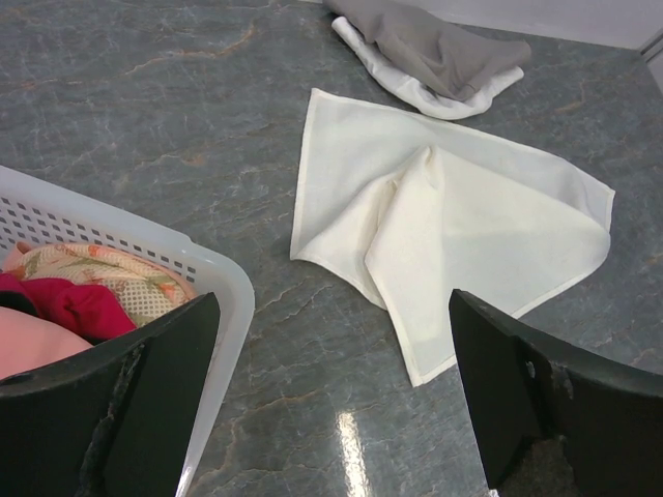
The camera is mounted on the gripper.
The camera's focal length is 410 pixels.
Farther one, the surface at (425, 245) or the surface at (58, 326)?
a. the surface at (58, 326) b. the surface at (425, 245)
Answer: b. the surface at (425, 245)
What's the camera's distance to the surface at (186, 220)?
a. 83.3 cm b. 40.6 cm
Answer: b. 40.6 cm
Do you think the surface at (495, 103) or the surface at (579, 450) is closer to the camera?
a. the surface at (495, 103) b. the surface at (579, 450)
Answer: b. the surface at (579, 450)
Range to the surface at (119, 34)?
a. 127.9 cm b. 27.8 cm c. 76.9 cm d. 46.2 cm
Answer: d. 46.2 cm
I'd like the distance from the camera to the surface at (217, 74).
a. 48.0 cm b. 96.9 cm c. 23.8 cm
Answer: a. 48.0 cm
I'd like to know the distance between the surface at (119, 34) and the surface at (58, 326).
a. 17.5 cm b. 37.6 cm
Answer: b. 37.6 cm
